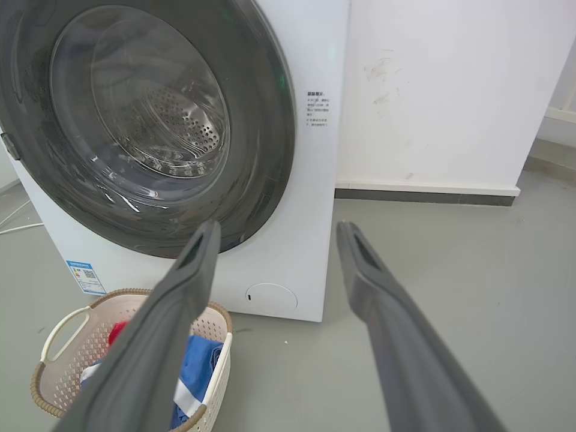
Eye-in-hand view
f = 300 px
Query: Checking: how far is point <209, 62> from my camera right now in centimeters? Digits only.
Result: 36.7
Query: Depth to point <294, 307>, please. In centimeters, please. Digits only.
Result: 65.6
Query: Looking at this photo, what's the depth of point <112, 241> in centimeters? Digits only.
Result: 55.5
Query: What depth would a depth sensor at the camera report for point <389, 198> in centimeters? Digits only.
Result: 113.9
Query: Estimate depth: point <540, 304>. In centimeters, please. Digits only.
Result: 74.6
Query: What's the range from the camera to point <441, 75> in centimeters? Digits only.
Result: 89.7
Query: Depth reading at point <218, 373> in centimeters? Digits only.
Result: 43.8
